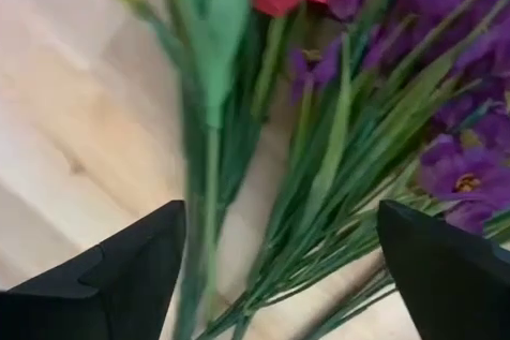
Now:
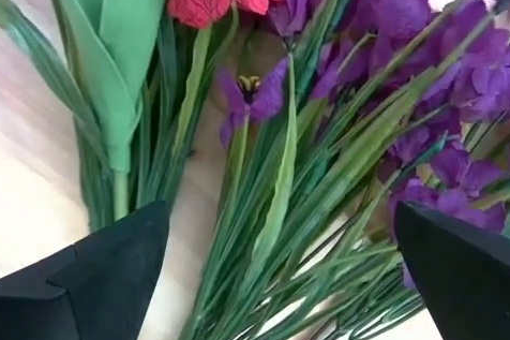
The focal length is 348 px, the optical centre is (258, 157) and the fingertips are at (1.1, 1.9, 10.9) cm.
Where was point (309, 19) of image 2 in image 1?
[361, 5]
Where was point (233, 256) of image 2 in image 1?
[296, 198]
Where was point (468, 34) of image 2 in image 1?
[492, 9]
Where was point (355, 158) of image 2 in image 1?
[398, 117]
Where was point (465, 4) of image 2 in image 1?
out of view
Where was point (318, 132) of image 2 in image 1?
[368, 94]
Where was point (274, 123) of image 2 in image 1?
[332, 89]
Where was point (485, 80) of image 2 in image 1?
out of view
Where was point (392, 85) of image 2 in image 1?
[431, 55]
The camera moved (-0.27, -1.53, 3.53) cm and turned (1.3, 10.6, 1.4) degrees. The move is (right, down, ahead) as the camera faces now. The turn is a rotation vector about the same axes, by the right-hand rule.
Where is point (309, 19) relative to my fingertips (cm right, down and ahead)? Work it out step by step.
Match in image 1: (361, 5)
Lens distortion: small
Without the rotation = (361, 5) rotated by (-1.3, -10.6, -1.4) degrees = (290, 18)
Disparity in x = 290 - 309 = -19 px
Pixels from centre = 290 - 258 = 32 px
Depth = (focal length * move right - pixels from centre * move ahead) / disparity = (348 * (-0.27) - 32 * 3.53) / (-19) = (-93.96 - 112.96) / (-19) = -206.92 / (-19) = 10.9 cm
Right of the camera = (x - centre x) * depth / focal length = (309 - 258) * 10.9 / 348 = 1.6 cm
Down from the camera = (y - centre y) * depth / focal length = (19 - 157) * 10.9 / 348 = -4.3 cm
Offset = (right, down, depth) - fingertips = (1.6, -4.3, 10.9) - (1.1, 1.9, 10.9) = (0.5, -6.2, 0.0) cm
Would closing now pinch that exact spot? no
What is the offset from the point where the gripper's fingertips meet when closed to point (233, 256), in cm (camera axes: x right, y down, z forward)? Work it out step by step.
Match in image 1: (296, 198)
Lens distortion: small
Without the rotation = (296, 198) rotated by (-1.3, -10.6, -1.4) degrees = (233, 206)
Disparity in y = 206 - 256 = -50 px
Pixels from centre = 206 - 157 = 49 px
Depth = (focal length * move down - pixels from centre * move ahead) / disparity = (348 * (-1.53) - 49 * 3.53) / (-50) = (-532.44 - 172.97) / (-50) = -705.41 / (-50) = 14.1 cm
Right of the camera = (x - centre x) * depth / focal length = (233 - 258) * 14.1 / 348 = -1.0 cm
Down from the camera = (y - centre y) * depth / focal length = (256 - 157) * 14.1 / 348 = 4.0 cm
Offset = (right, down, depth) - fingertips = (-1.0, 4.0, 14.1) - (1.1, 1.9, 10.9) = (-2.1, 2.1, 3.2) cm
Would closing now pinch that exact spot? no
